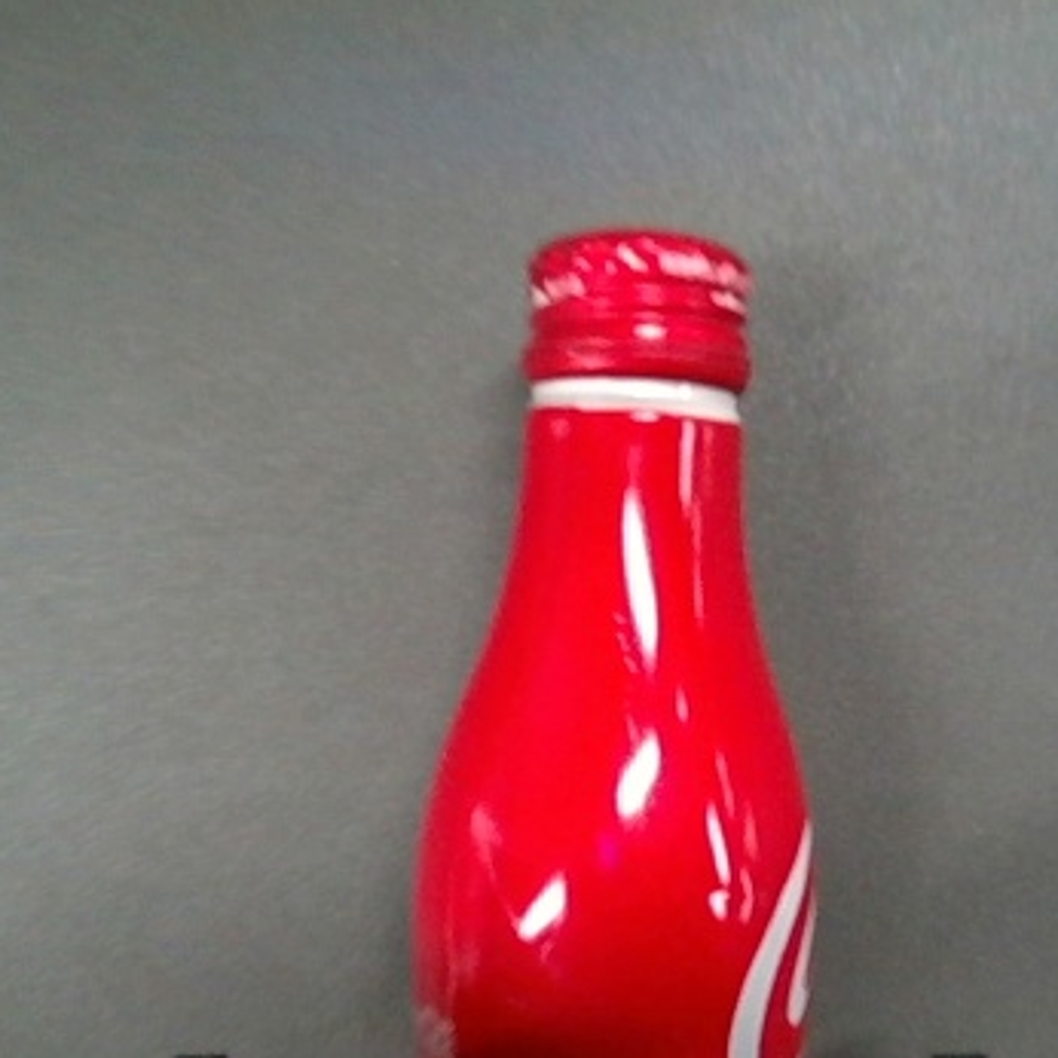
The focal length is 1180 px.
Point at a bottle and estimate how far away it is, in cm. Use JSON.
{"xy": [613, 903], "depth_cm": 13.1}
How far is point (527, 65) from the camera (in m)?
0.169
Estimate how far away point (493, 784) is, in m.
0.139
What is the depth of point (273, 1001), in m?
0.181
